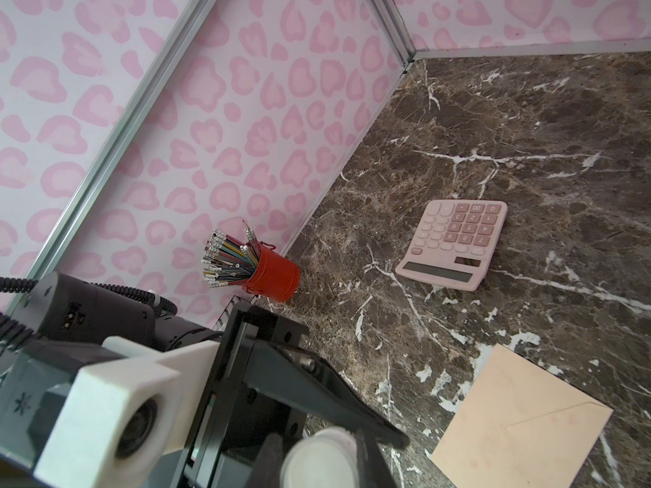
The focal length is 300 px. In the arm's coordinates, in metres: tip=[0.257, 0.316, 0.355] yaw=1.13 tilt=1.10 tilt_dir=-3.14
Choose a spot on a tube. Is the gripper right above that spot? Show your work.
Tube: at (317, 464)
Going straight down, the gripper lands at: (513, 414)
Offset right in the picture: about 0.005 m (as if seen from straight overhead; perspective puts the point's pixel left of the landing spot)
Offset up in the picture: about -0.010 m
Picture right, in the arm's axes = (cos(yaw), sin(yaw)) = (cos(1.13), sin(1.13)) = (0.427, 0.904)
Picture up, in the arm's axes = (-sin(yaw), cos(yaw)) = (-0.904, 0.427)
Move = offset right * picture right + offset up * picture up = 0.005 * (0.427, 0.904) + (-0.010) * (-0.904, 0.427) = (0.011, 0.000) m
Target = tip + move = (0.257, 0.316) + (0.011, 0.000) = (0.268, 0.316) m
Distance to move = sqrt(0.011^2 + 0.000^2) = 0.011 m
Lined up (within 0.02 m)? 0.011 < 0.02, so yes
